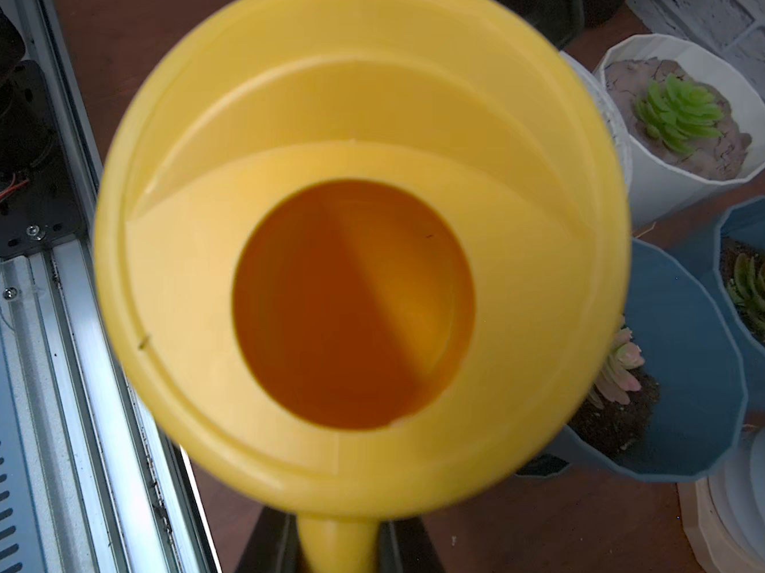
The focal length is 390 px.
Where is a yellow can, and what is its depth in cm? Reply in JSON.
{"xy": [313, 138], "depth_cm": 6.0}
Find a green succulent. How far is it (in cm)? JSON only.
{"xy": [677, 111], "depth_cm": 29.7}
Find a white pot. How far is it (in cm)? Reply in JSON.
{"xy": [666, 188], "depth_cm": 29.4}
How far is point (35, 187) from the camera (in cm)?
33.6
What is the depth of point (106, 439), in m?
0.288
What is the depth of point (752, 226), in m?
0.297
